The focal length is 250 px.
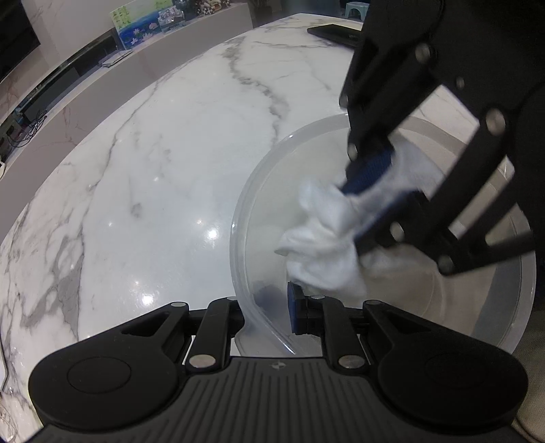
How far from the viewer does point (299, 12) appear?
1.276m

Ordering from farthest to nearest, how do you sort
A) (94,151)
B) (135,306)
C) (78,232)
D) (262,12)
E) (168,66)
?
(262,12), (168,66), (94,151), (78,232), (135,306)

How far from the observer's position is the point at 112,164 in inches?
10.79

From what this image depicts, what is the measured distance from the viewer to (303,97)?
0.278m

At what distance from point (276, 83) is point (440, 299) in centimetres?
31.0

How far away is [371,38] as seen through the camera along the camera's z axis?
77mm

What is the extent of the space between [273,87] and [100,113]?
1.162 metres

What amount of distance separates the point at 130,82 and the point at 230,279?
1322 millimetres

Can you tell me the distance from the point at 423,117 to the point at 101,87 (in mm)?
1325

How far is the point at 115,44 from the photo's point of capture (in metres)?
0.972

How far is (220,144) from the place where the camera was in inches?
9.99

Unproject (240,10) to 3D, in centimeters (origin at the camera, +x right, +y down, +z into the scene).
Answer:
(-22.4, -131.9, 112.0)

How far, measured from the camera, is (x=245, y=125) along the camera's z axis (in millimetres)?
265

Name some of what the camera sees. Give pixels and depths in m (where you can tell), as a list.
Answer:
- cloth (324, 245)
- low TV bench (61, 78)
- white marble table (153, 163): 0.257 m
- clear plastic bowl (258, 190)

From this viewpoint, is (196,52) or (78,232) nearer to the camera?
(78,232)

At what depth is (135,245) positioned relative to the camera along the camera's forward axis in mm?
206

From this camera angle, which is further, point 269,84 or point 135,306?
point 269,84

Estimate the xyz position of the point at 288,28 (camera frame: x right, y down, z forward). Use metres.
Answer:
(0.026, -0.445, 0.441)
